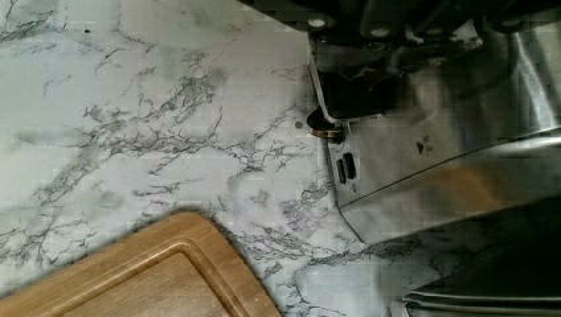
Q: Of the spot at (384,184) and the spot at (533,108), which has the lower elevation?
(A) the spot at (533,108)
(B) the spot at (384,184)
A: B
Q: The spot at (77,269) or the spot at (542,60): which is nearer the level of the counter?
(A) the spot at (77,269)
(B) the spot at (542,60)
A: A
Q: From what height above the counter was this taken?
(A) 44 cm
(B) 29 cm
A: B
